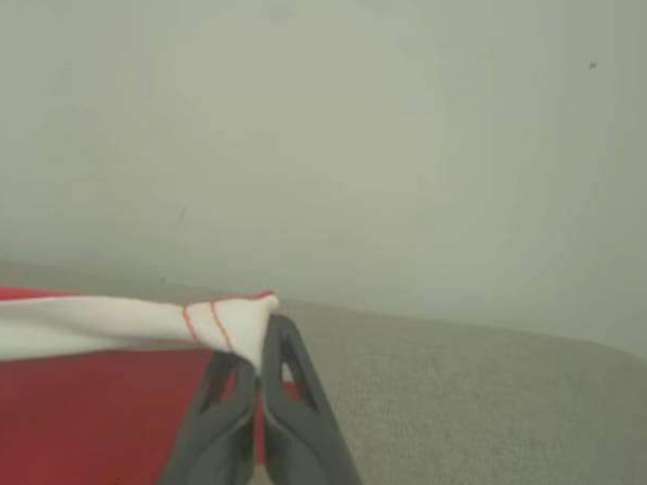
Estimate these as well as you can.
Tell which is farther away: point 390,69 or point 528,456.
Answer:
point 390,69
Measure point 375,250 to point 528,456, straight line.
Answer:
31.4 centimetres
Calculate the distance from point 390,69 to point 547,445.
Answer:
36.7 centimetres
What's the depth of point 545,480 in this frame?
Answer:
33.0 centimetres
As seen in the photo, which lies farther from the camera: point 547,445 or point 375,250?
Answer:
point 375,250
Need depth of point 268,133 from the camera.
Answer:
57.7 centimetres
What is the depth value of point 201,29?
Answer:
54.1 centimetres
